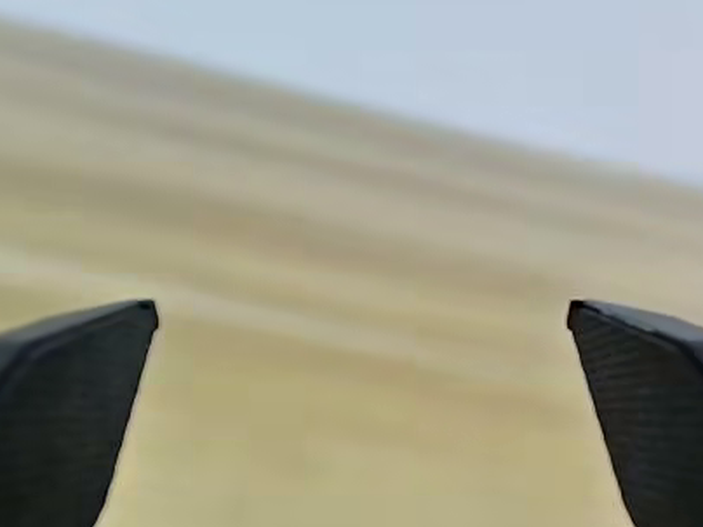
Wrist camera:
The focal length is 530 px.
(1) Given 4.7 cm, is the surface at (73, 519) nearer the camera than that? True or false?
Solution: False
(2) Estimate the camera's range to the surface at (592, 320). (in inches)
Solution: 3.8 in
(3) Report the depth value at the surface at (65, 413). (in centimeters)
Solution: 6.8 cm
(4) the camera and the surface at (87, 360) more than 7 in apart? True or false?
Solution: False
